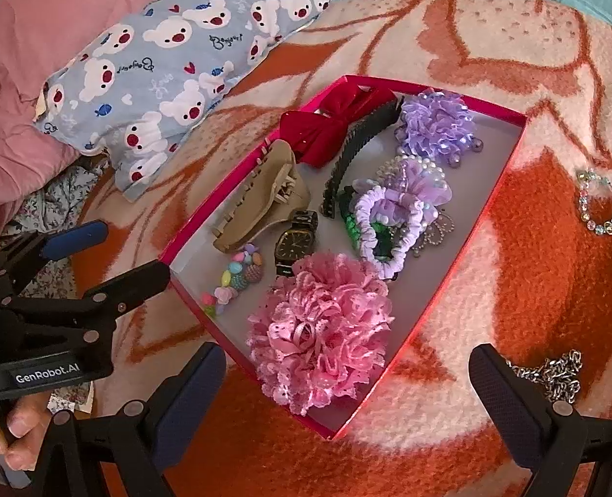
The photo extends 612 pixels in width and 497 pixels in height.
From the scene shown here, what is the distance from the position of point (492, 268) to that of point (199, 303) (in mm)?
221

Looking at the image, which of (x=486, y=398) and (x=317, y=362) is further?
(x=317, y=362)

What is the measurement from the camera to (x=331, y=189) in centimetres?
23.8

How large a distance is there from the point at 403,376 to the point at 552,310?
11.4 cm

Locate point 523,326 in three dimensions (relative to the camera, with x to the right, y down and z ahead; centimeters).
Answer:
(13.9, 5.0, 15.1)

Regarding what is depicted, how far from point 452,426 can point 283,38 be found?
0.615 meters

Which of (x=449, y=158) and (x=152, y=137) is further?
(x=152, y=137)

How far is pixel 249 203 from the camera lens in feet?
0.784

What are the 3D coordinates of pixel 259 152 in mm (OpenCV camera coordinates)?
(-47, -94, 283)

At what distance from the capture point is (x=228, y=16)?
1.193ft

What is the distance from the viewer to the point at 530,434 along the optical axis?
0.049 metres

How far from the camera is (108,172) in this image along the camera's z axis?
1.726 ft

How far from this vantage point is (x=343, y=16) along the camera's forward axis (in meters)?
0.418

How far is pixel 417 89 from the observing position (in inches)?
10.05

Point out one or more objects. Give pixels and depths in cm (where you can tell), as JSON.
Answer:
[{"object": "dark square-faced wristwatch", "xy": [295, 245], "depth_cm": 22.3}, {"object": "heaped silver chain", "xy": [550, 375]}, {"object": "frilly pink fabric flower", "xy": [321, 332], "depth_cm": 15.4}, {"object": "shallow red-rimmed cardboard box", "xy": [475, 222]}, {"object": "clear beaded bracelet", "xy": [602, 203]}]

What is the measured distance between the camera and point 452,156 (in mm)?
212

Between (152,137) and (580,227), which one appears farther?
(152,137)

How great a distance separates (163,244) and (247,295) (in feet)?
0.434
